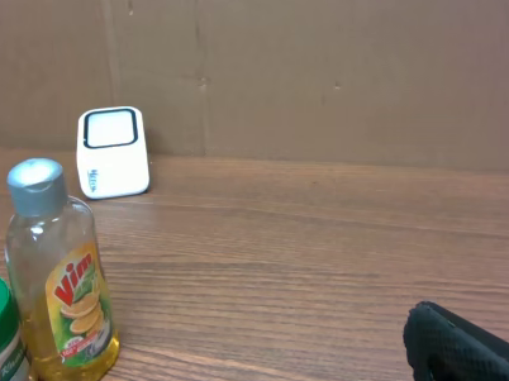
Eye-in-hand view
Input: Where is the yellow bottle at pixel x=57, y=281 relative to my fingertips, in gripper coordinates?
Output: Left: 9.3cm / down: 9.3cm / forward: 12.5cm.
